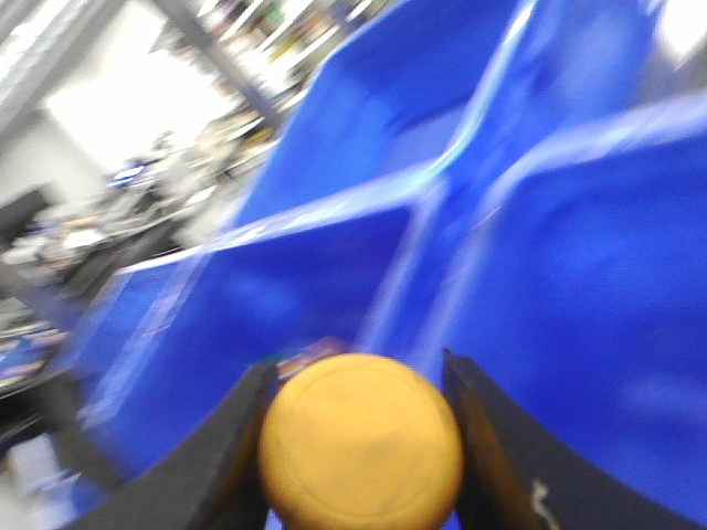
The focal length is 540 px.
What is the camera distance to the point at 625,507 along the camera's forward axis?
6.4 cm

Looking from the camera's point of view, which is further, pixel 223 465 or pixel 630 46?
pixel 630 46

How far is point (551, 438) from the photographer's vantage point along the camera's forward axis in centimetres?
8.2

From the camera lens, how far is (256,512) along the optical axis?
94 millimetres

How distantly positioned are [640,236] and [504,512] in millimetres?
240

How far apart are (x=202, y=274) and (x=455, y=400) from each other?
0.602 metres

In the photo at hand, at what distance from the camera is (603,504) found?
0.065 metres

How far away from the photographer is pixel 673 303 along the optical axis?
31.4cm

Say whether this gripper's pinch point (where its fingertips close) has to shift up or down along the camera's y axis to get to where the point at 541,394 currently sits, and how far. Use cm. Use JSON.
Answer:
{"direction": "down", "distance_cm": 4.1}

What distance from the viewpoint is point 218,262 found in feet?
2.193

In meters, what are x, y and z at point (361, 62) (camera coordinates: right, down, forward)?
(0.005, -0.260, 0.736)

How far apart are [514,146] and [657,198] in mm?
137

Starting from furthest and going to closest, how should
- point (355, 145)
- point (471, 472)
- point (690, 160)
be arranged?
point (355, 145), point (690, 160), point (471, 472)

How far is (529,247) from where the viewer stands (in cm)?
28.2

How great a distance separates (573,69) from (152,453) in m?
0.578

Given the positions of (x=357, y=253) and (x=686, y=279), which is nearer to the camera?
(x=686, y=279)

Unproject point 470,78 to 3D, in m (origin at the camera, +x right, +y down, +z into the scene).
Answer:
(0.138, -0.216, 0.670)

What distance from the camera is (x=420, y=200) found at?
0.338 metres

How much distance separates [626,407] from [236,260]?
0.437 metres

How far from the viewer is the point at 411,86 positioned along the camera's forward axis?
73.0 centimetres

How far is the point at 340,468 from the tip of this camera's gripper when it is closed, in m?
0.031

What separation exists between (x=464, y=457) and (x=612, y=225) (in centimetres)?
22.0

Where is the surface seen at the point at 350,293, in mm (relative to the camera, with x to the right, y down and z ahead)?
(-8, 41, 557)

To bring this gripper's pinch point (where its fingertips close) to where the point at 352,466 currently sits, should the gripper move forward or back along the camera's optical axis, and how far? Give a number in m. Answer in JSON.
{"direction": "back", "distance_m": 0.030}

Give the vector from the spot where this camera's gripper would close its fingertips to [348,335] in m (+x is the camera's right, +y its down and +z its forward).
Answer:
(-0.012, 0.060, 0.495)

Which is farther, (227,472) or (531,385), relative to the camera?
(531,385)

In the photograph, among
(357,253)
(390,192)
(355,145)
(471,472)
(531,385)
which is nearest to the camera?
(471,472)
